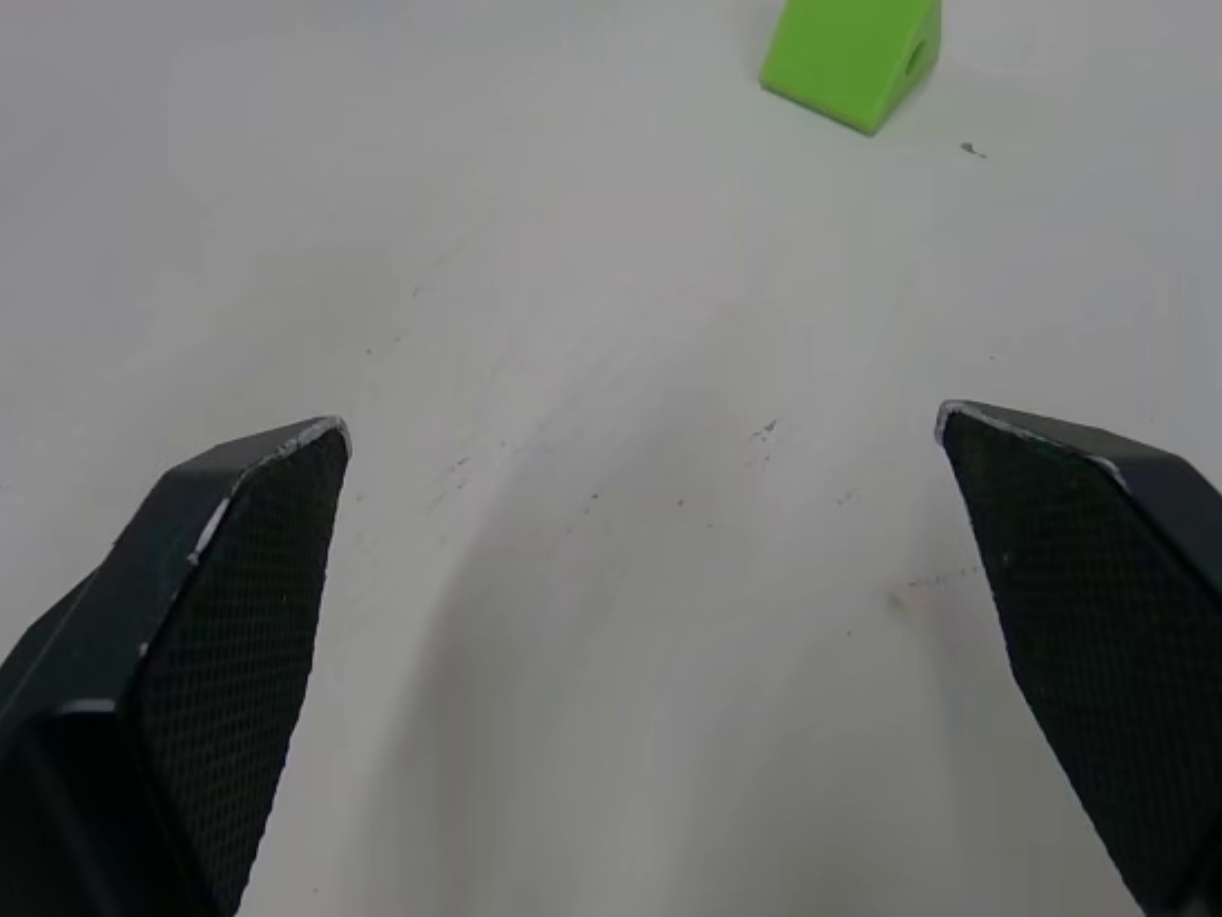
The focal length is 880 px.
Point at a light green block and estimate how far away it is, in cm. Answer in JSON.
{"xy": [857, 41], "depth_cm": 18.0}
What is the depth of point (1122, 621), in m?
0.070
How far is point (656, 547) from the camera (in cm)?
14.1
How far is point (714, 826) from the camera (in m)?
0.117
